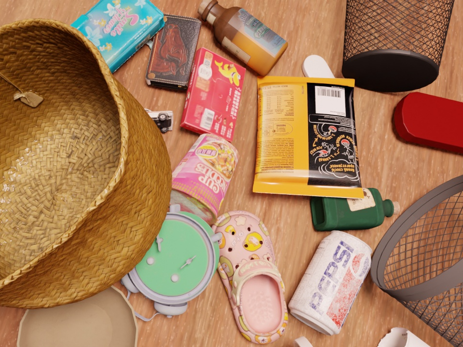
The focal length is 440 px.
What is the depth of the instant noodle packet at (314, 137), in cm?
69.7
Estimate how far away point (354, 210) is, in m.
0.657
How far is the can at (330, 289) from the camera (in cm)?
64.7
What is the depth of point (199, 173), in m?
0.606
